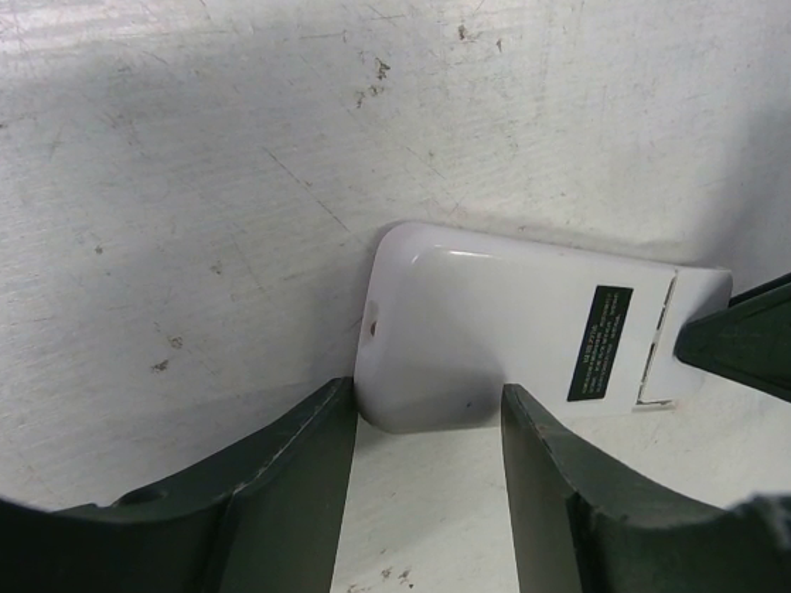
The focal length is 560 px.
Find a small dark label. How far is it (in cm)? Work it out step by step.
Location: (610, 300)
Edge pixels: (585, 399), (615, 287)
Size in the image = sqrt((615 - 585)**2 + (399 - 287)**2) = 116 px
Actual size ~ 3.6 cm
Depth = focal length * actual size / size in the image = 560 * 3.6 / 116 = 17.4 cm
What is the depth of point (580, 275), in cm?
15.5
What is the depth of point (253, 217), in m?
0.13
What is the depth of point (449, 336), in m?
0.14
